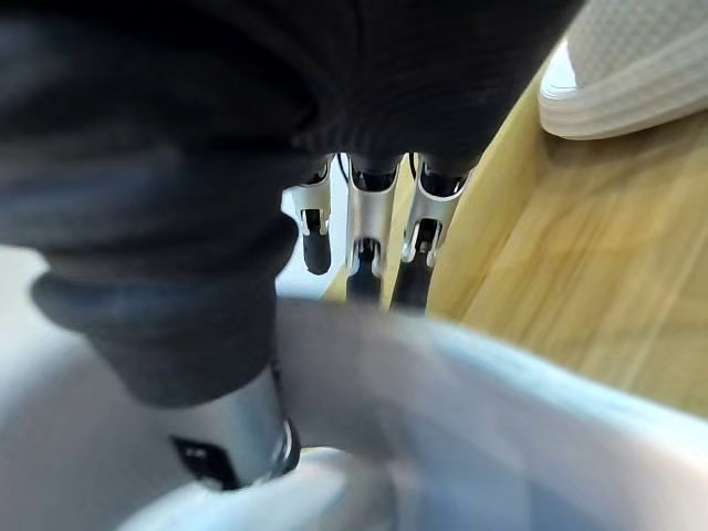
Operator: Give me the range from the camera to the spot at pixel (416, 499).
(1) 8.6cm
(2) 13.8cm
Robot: 1
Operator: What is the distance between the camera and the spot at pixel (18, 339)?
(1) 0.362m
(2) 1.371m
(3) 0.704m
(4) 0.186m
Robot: 4
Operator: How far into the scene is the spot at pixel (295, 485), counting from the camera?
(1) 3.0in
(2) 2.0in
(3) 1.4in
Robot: 1
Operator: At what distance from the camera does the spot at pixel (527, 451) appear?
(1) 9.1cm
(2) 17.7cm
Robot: 1
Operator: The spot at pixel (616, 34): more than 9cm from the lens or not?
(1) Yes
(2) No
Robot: 1
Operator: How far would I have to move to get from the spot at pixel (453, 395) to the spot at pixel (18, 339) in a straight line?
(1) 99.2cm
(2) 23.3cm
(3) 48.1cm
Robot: 2
